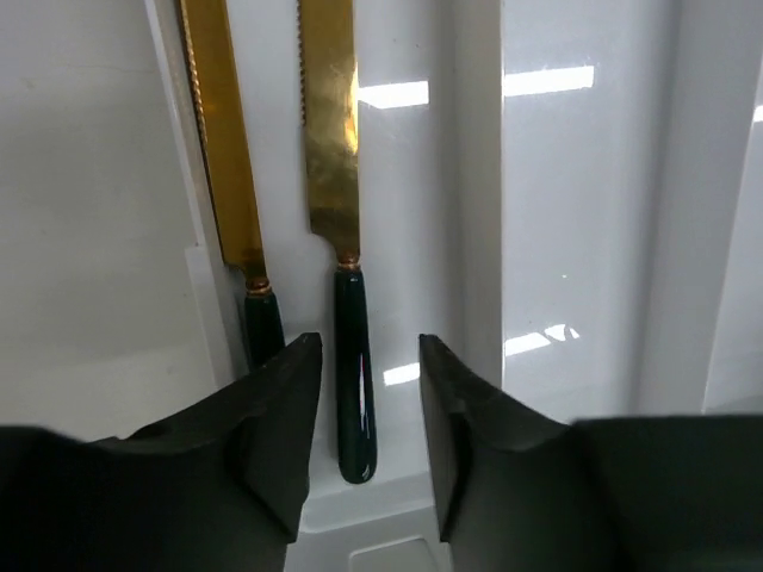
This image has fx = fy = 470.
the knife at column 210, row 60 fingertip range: 0.092 meters
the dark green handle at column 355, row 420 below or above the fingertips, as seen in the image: below
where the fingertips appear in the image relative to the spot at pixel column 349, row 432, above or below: above
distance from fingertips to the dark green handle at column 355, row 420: 0.035 meters
